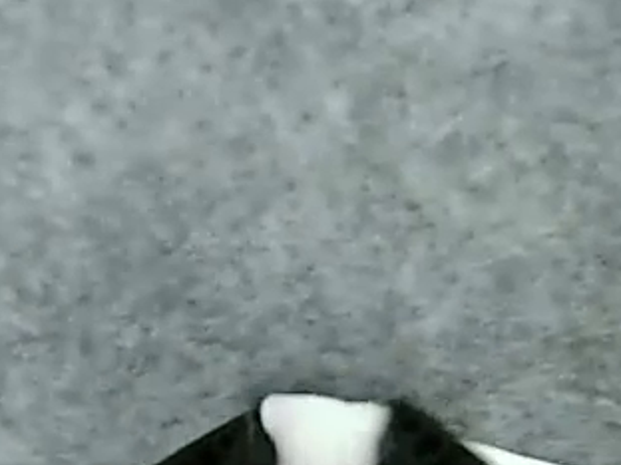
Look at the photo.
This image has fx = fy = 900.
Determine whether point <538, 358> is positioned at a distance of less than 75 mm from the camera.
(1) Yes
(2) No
(2)

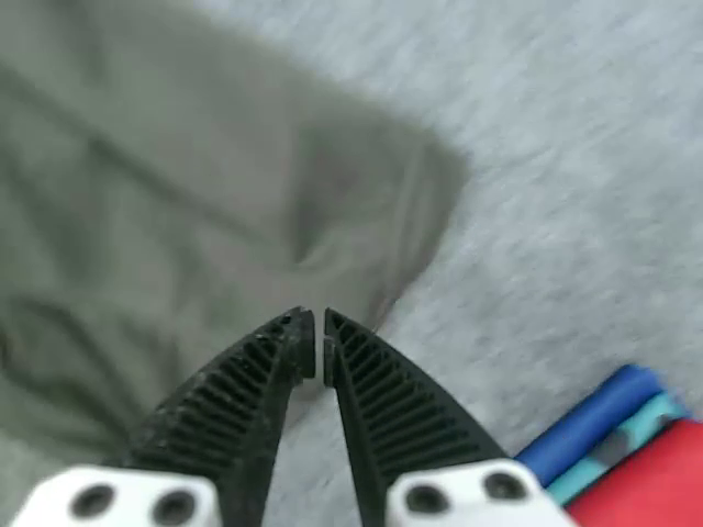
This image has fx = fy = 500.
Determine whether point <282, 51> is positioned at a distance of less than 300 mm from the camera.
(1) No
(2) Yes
(2)

